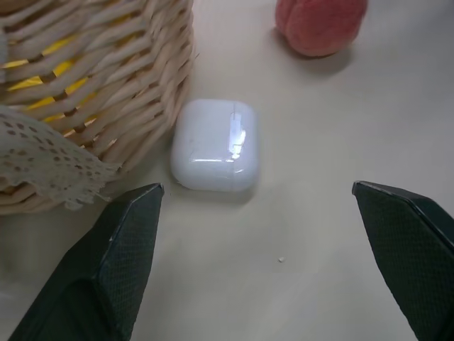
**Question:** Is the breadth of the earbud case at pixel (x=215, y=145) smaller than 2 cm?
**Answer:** No.

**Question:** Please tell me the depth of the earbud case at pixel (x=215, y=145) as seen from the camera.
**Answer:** 5.7 in.

